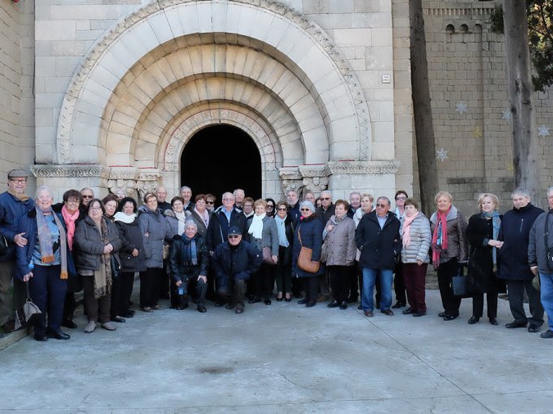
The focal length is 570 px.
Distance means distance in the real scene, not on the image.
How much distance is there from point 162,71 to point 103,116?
5.13 feet

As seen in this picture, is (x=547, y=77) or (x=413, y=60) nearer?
(x=413, y=60)

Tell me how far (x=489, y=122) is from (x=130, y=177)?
1114cm

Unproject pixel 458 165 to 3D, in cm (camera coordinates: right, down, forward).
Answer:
(545, -124, 1746)

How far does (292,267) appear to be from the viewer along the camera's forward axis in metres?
9.40

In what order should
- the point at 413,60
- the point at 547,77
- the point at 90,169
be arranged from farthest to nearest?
the point at 547,77 → the point at 413,60 → the point at 90,169

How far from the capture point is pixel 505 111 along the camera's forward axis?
1738 centimetres

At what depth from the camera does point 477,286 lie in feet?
24.7

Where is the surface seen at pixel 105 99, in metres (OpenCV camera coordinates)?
(-3.31, -2.08, 10.95)

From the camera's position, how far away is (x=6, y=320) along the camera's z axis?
6.84 m

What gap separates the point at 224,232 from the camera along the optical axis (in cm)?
927

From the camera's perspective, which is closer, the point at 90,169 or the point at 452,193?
the point at 90,169

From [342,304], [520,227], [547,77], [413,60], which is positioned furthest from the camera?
[547,77]

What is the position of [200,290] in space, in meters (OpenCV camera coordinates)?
(-1.16, 1.26, 8.68)

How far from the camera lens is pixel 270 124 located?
12.2 meters

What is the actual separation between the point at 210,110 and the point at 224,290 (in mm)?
5021

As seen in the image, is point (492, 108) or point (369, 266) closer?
point (369, 266)

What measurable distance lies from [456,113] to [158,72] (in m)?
9.72

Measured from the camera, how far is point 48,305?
6.85m

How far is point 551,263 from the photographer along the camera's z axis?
266 inches

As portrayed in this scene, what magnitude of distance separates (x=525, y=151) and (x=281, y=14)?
207 inches

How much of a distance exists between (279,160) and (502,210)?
8552 mm

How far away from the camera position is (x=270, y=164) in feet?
40.3
